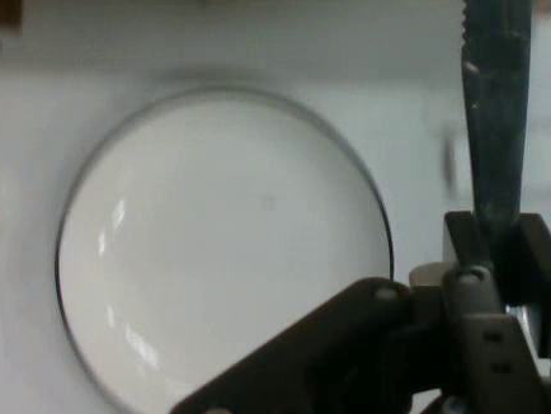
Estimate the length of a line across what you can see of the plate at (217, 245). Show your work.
Physical size ~ 17.6 cm
Edges: (64, 321), (346, 142)
Size in the image = sqrt((346 - 64)**2 + (321 - 142)**2) = 334 px
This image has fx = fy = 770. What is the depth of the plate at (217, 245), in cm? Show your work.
Depth = focal length * physical size / size in the image = 770 * 17.6 / 334 = 40.6 cm
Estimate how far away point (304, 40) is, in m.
0.432
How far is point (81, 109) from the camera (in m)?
0.436
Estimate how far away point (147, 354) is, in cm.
41.9
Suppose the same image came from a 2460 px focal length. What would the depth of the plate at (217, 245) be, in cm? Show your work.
Depth = focal length * physical size / size in the image = 2460 * 17.6 / 334 = 129.6 cm
